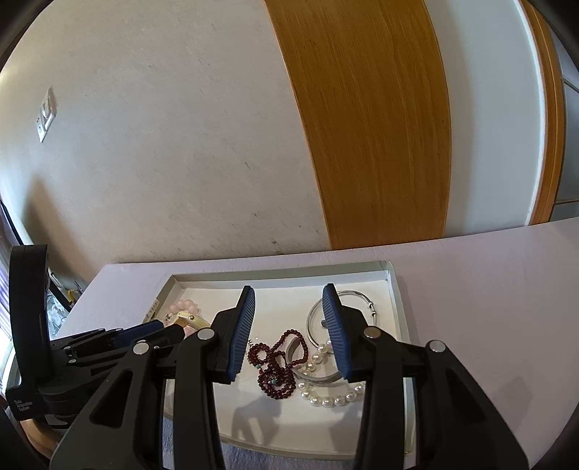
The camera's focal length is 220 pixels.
(1) How far does pixel 308,406 lie from the point of view of this shot?
a) 46 mm
b) 82 mm
c) 260 mm
d) 146 mm
Solution: d
(2) Can you tell me which is farther away, pixel 292,366 or pixel 132,283?
a) pixel 292,366
b) pixel 132,283
Solution: b
(3) the camera and pixel 217,119 more than 300 mm apart?
a) Yes
b) No
Solution: b
(4) How much distance lies between pixel 217,119 and pixel 149,69, point to point?
a) 83 mm
b) 137 mm
c) 225 mm
d) 51 mm
Solution: b
(5) What distance is there between pixel 308,406 and pixel 325,185?
a) 483 mm
b) 331 mm
c) 227 mm
d) 155 mm
Solution: c
(6) What's the range from the camera to pixel 191,109?
a) 116 mm
b) 227 mm
Solution: b
(7) depth of pixel 149,69
a) 907 mm
b) 192 mm
c) 88 mm
d) 417 mm
Solution: b
(8) Pixel 292,366 and pixel 191,109: distance?
a) 169 mm
b) 547 mm
c) 304 mm
Solution: c
